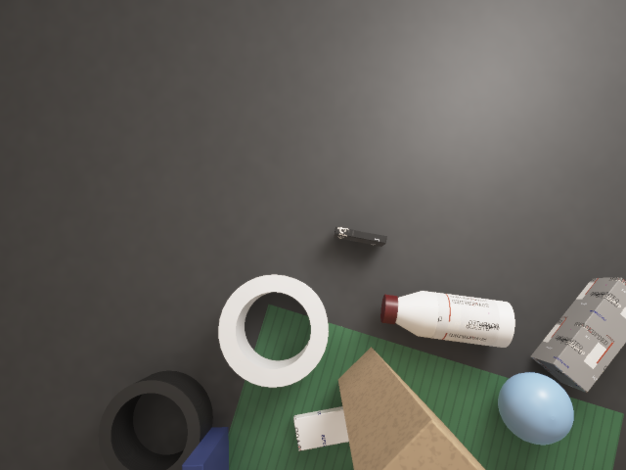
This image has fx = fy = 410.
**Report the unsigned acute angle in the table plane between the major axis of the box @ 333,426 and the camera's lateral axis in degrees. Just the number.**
11

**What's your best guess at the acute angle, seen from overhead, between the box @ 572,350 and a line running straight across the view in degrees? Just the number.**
49

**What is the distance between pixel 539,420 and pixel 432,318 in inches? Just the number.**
5

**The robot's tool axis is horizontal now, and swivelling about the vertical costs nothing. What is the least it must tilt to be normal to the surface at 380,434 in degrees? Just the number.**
0

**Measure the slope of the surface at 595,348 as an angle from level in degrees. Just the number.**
0

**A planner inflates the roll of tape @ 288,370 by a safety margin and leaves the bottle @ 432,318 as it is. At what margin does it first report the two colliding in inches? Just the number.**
2

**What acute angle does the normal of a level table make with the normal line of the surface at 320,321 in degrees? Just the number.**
0

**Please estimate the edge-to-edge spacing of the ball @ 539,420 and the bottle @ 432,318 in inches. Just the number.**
1

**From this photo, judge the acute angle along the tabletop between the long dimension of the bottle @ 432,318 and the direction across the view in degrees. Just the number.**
7

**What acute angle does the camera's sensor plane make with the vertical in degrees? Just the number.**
83

